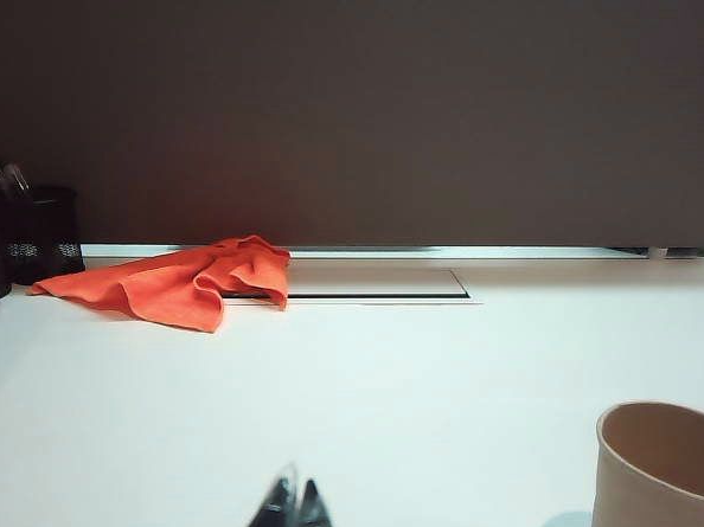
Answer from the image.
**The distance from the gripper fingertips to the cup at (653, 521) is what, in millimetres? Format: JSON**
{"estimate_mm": 210}

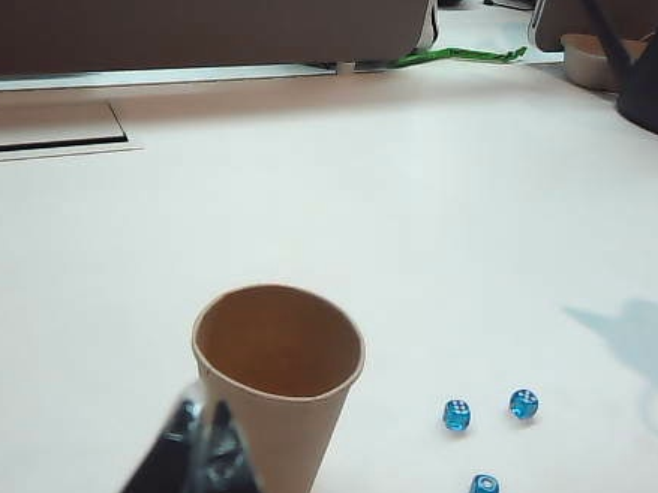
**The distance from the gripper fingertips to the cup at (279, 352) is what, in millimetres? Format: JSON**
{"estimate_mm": 258}

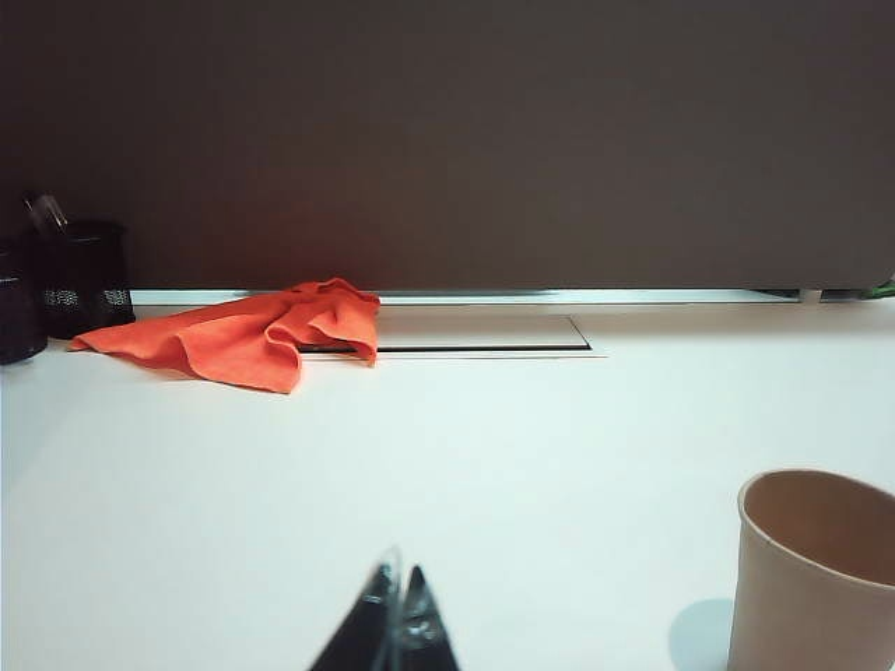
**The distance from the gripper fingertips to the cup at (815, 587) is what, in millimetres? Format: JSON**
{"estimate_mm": 201}

